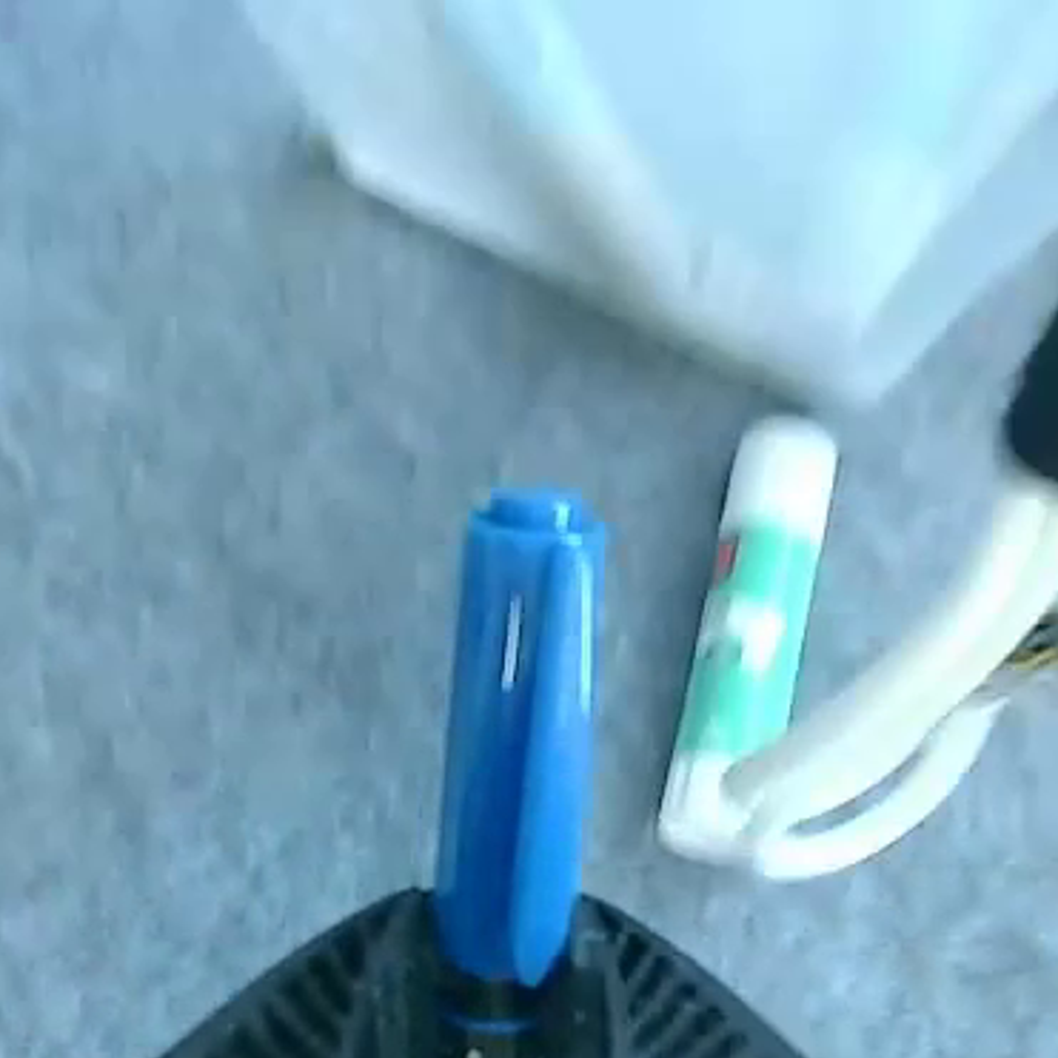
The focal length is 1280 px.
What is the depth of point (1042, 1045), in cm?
23.6
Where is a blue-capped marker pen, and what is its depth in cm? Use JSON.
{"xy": [520, 708], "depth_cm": 11.0}
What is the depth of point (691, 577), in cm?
26.0
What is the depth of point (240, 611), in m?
0.24
